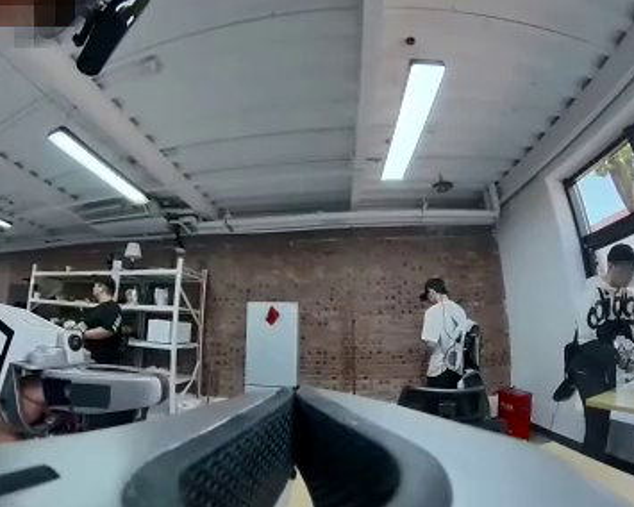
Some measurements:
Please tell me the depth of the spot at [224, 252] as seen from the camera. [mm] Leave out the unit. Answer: 3500
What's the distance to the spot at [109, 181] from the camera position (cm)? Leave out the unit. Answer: 199.9
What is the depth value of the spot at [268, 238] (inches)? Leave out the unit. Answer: 138.5
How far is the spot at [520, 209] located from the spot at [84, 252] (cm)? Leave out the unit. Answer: 638.6
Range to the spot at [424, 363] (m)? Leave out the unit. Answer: 2.988
